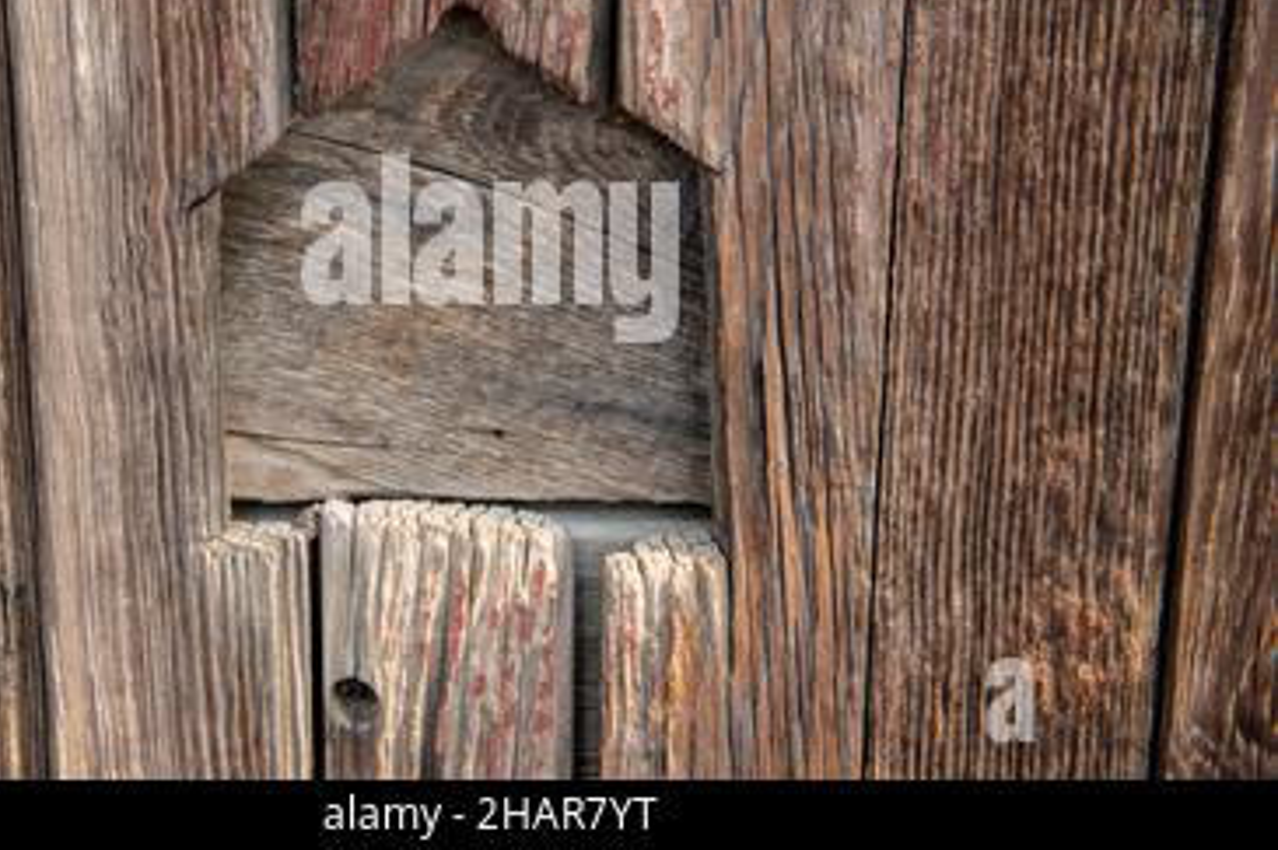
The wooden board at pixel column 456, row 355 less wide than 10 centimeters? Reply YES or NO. NO
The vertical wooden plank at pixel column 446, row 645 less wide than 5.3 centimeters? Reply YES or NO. NO
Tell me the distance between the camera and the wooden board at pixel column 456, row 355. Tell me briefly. Somewhere near 86.9 centimeters.
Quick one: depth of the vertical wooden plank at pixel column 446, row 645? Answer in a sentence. It's about 87.6 centimeters away.
